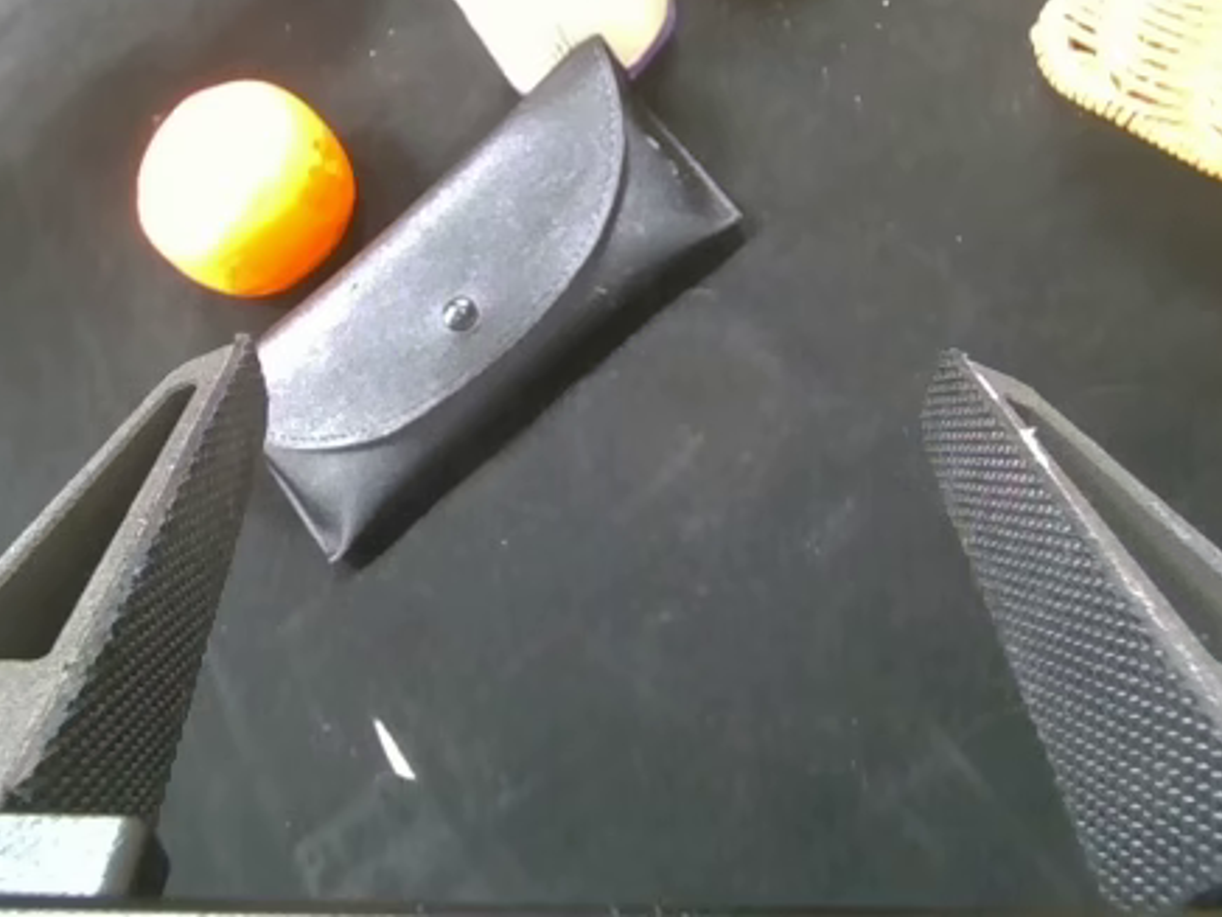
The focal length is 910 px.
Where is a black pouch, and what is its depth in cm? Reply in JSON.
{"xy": [578, 200], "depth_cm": 26.0}
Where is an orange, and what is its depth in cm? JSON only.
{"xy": [242, 192], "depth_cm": 30.3}
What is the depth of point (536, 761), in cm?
23.8
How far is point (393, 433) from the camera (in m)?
0.264
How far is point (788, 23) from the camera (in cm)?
28.7
